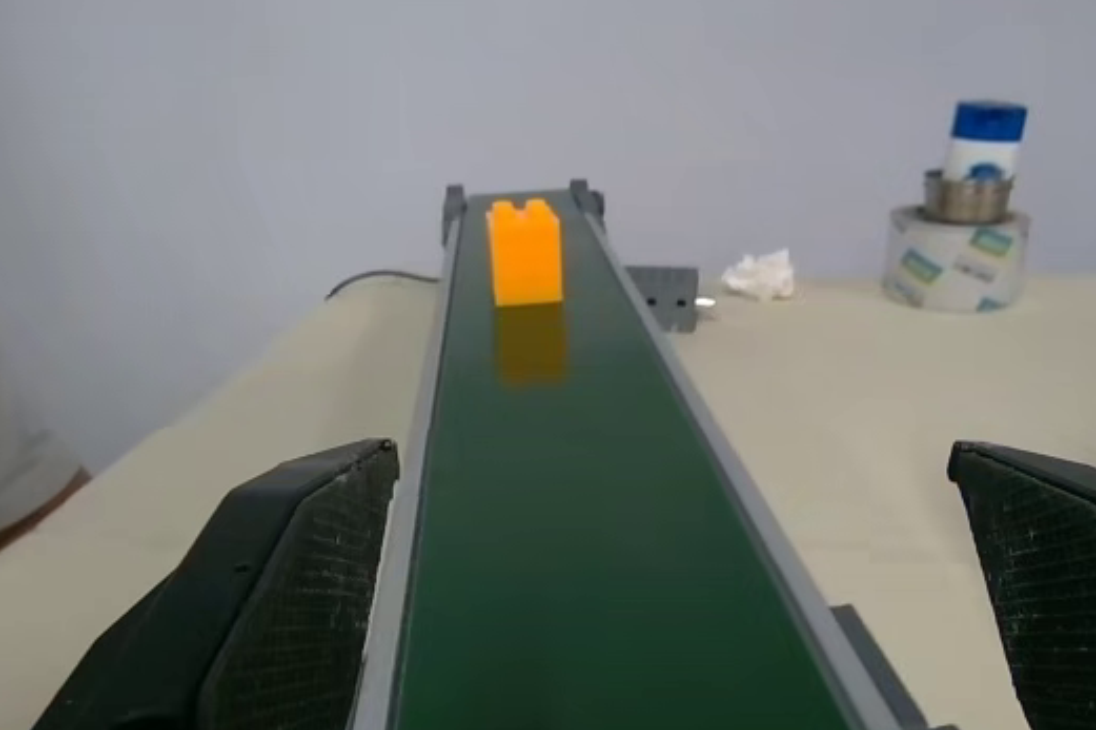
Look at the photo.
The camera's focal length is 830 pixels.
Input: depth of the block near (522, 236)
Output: 33.3 centimeters from the camera.
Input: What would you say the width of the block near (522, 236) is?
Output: Around 2.8 centimeters, I'd say.
